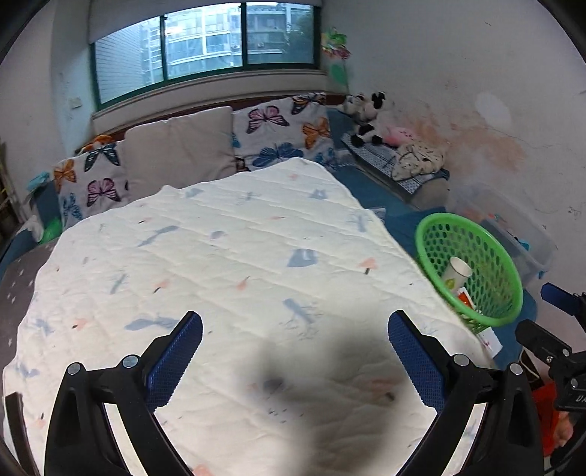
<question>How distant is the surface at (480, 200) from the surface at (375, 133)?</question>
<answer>Roughly 69.3 cm.</answer>
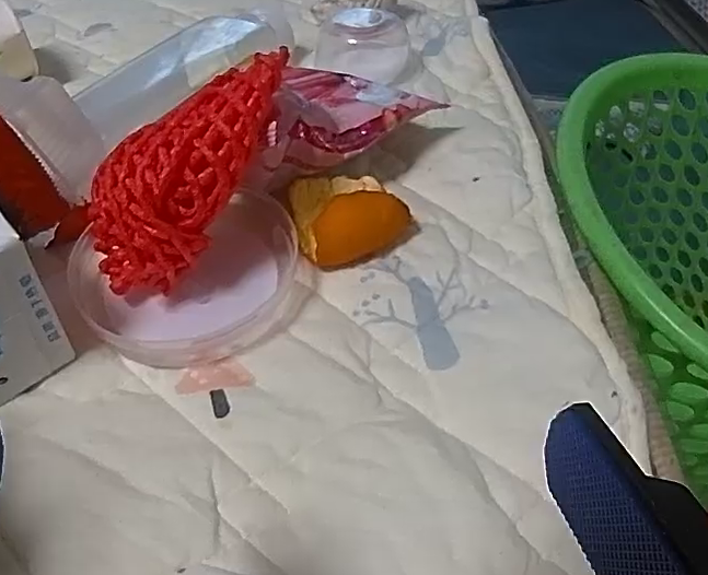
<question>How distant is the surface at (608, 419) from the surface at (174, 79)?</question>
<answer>Roughly 25.9 cm.</answer>
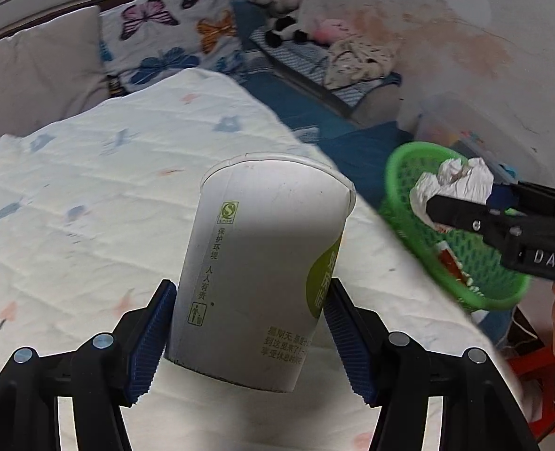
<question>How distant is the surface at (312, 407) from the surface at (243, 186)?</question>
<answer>Roughly 16.7 cm.</answer>
